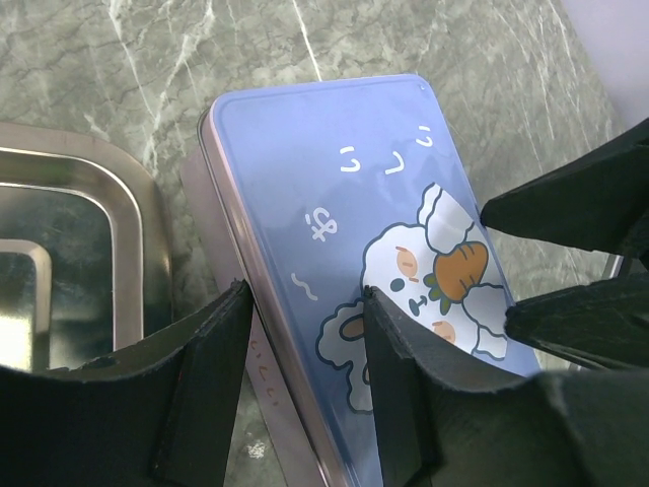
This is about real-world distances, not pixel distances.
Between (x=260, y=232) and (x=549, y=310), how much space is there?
0.095 meters

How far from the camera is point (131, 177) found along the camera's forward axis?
16.0cm

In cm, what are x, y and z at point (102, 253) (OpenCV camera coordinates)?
(-8.8, 0.3, 15.8)

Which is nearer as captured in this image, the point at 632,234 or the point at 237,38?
the point at 632,234

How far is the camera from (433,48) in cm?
31.0

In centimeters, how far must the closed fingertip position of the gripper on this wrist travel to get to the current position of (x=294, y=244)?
2.1

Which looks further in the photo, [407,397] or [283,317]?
[283,317]

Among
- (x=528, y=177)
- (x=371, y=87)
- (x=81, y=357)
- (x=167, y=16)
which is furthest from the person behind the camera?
(x=528, y=177)

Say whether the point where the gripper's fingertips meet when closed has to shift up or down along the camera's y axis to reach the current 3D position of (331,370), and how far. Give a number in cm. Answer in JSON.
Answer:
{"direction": "down", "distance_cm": 2.6}

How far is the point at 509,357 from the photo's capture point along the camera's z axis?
0.183 metres

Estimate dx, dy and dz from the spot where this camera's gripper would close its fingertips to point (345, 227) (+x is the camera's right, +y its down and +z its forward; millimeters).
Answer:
(14, -25, 3)

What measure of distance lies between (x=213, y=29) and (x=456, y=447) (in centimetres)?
22.0

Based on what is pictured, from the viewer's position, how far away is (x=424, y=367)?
0.243 ft

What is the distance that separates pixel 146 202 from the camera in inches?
6.46

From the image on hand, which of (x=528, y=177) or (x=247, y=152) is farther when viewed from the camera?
(x=528, y=177)

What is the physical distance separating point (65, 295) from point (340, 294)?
10.4cm

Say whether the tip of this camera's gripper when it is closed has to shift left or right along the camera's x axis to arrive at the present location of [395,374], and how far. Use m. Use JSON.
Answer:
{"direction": "right", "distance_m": 0.021}

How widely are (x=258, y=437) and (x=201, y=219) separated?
101 mm

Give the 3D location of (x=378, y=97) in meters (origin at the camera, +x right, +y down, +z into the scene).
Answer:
(0.024, -0.065, 0.173)

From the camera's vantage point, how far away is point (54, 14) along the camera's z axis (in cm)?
16.5

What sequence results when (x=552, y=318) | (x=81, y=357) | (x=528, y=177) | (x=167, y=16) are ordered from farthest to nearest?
(x=528, y=177) → (x=167, y=16) → (x=81, y=357) → (x=552, y=318)

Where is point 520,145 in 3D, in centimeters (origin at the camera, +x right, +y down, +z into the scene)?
(17.9, -9.1, 35.7)

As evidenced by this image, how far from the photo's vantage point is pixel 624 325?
116mm

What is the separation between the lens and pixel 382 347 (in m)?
0.104

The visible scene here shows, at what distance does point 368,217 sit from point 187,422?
4.03 inches

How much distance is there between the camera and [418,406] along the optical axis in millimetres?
65

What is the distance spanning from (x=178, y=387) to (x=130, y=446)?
1.6cm
